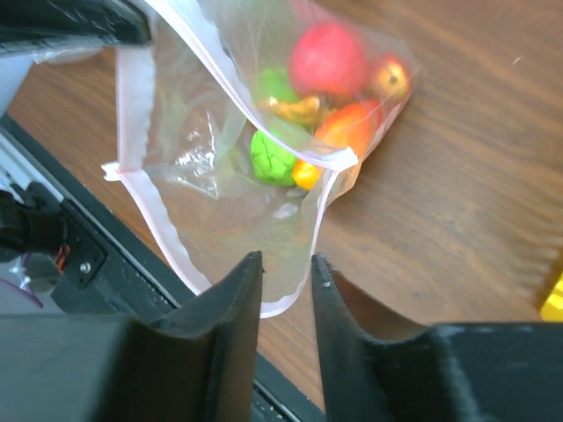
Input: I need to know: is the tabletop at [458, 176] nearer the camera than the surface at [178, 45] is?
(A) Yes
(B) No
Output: (B) No
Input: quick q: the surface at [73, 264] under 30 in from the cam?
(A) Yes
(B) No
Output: (A) Yes
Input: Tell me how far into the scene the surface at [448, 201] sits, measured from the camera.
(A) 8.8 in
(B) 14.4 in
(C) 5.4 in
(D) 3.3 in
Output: (B) 14.4 in
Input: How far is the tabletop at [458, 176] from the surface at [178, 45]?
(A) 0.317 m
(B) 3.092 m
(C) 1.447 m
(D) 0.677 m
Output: (A) 0.317 m
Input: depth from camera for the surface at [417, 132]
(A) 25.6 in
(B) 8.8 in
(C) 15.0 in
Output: (C) 15.0 in
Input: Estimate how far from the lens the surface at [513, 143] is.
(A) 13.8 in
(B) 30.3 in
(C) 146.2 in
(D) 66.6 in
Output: (A) 13.8 in
